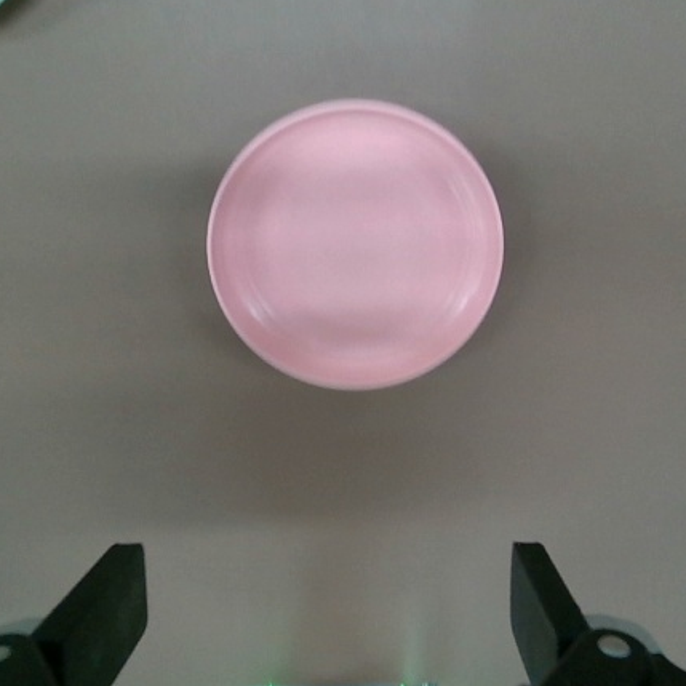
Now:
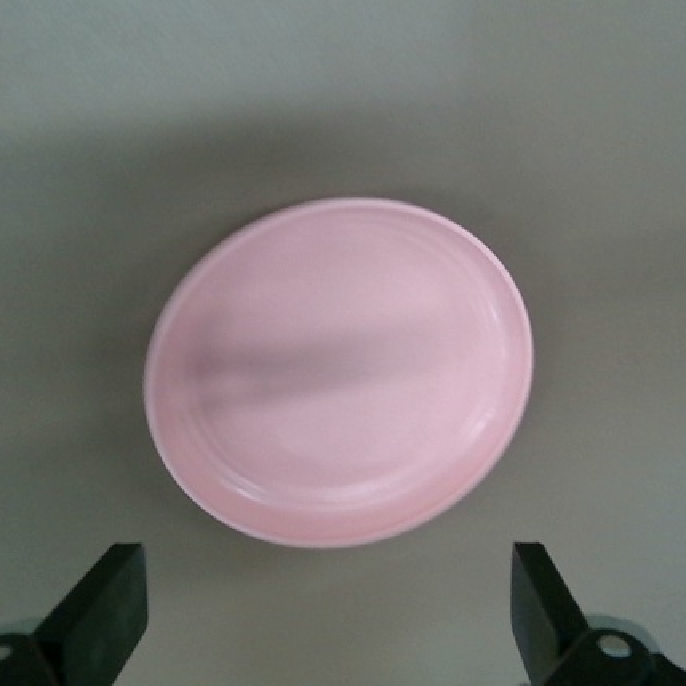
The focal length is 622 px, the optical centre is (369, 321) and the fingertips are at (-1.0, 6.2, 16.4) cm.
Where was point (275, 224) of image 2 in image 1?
[320, 113]
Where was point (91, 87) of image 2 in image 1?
[202, 4]
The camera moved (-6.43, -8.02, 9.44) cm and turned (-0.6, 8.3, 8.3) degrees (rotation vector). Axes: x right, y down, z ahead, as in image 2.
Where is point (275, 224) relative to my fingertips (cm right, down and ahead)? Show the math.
Match in image 1: (320, 113)
Lens distortion: small
With the camera's turn undone = (320, 113) rotated by (0.6, -8.3, -8.3) degrees = (196, 116)
Shift in y = 116 − 224 = -108 px
Pixels from centre = 116 − 321 = -205 px
Depth = (focal length × move down − pixels from centre × move ahead) ÷ shift = (622 × (-8.02) − (-205) × 9.44) ÷ (-108) = (-4988.44 − (-1935.2)) ÷ (-108) = -3053.24 ÷ (-108) = 28.3 cm
Right of the camera = (x − centre x) × depth ÷ focal length = (275 − 369) × 28.3 ÷ 622 = -4.3 cm
Down from the camera = (y − centre y) × depth ÷ focal length = (224 − 321) × 28.3 ÷ 622 = -4.4 cm
Offset = (right, down, depth) − fingertips = (-4.3, -4.4, 28.3) − (-1.0, 6.2, 16.4) = (-3.3, -10.6, 11.9) cm
Between the fingers? no
